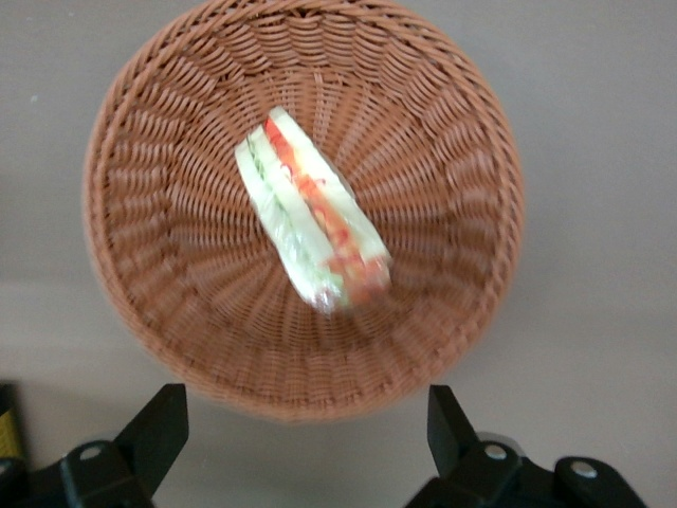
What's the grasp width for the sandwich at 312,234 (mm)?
53 millimeters.
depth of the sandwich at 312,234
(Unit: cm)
21.2 centimeters.
